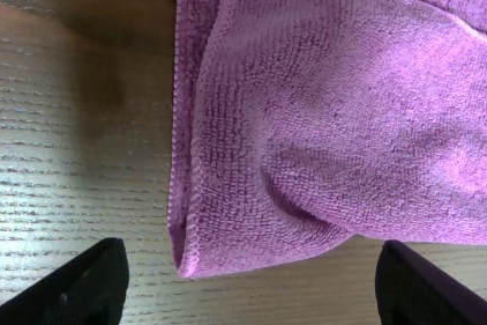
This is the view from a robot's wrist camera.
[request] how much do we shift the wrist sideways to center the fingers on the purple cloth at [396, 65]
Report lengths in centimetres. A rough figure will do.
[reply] Estimate: 6 centimetres right.
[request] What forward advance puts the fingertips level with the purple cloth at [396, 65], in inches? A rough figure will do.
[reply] About 3 inches, forward only.
